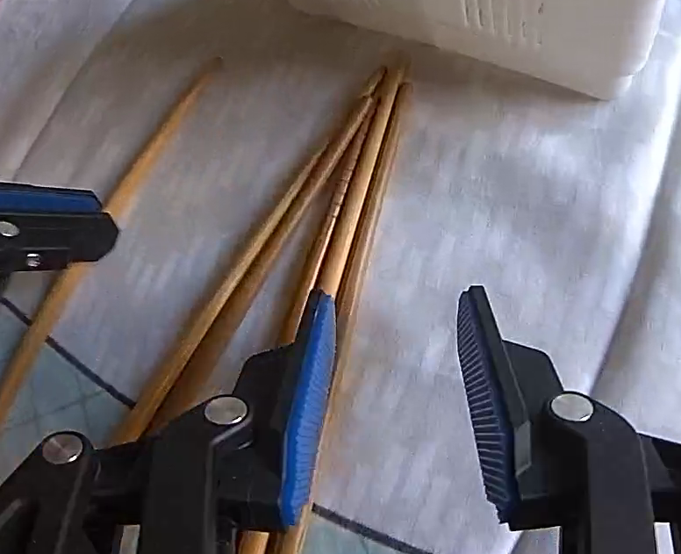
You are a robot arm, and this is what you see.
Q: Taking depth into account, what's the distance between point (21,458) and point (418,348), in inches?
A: 6.1
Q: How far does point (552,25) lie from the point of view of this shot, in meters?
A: 0.124
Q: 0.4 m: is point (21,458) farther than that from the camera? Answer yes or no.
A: No
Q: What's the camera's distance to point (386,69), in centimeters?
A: 17.1
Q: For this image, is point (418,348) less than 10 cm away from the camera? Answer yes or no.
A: No
